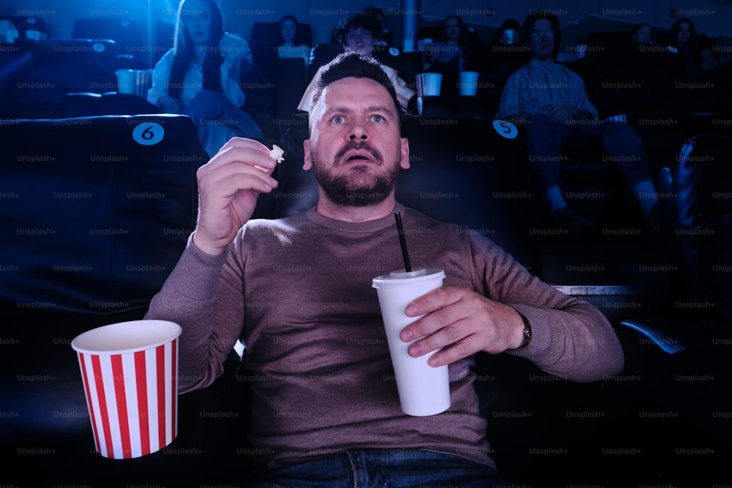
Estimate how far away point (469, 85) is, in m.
2.859
